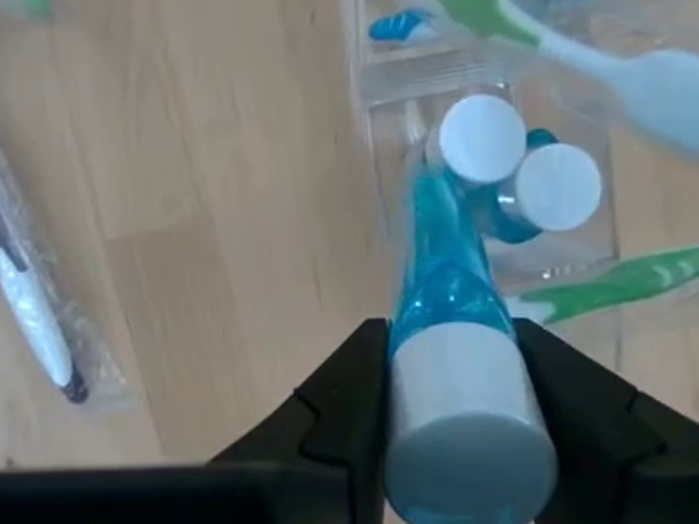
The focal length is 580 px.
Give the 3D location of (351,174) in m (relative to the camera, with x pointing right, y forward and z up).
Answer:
(0.001, 0.239, 0.036)

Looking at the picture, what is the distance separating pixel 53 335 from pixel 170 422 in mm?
59

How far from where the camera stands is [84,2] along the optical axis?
9.19 inches

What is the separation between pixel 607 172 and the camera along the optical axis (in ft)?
0.767

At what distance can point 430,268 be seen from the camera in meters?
0.102

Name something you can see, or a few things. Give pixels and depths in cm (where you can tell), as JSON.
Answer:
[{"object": "clear container", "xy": [400, 69]}, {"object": "white cap", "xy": [462, 390], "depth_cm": 7.3}]

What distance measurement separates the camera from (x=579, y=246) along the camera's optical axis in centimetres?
23.6

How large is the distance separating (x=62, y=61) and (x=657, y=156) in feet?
0.812

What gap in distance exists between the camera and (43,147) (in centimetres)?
24.2

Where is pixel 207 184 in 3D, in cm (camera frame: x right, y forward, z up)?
(-5.8, 24.2, 3.2)

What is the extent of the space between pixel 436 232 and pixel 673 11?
0.186m

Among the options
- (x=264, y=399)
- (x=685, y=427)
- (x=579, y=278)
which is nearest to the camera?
(x=685, y=427)

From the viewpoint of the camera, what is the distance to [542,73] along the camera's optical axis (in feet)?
0.748

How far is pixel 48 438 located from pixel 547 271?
225mm

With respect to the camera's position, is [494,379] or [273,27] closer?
[494,379]

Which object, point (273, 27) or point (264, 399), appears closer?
point (273, 27)

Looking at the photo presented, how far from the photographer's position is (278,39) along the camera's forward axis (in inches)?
9.14

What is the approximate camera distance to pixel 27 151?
0.797 ft
